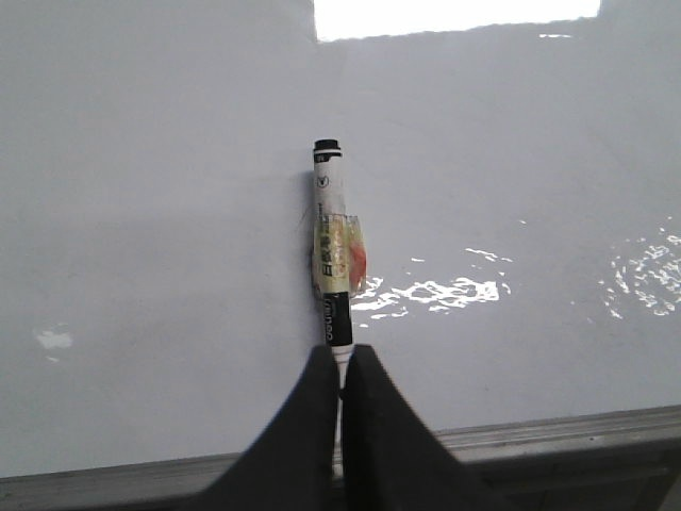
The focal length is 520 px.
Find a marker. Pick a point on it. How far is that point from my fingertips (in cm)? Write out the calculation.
Where the fingertips would meet: pixel (339, 383), depth ≈ 11.6 cm
Marker: pixel (332, 247), depth ≈ 26.6 cm
Forward = object depth − fingertip depth = 26.6 − 11.6 = 15.0 cm
Right of the fingertips ≈ -0.4 cm
Down from the fingertips ≈ -2.6 cm
Distance = √(forward² + right² + down²) = √(15.0² + (-0.4)² + (-2.6)²) = 15.2 cm
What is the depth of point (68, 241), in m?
0.281
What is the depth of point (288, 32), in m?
0.296
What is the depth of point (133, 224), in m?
0.285
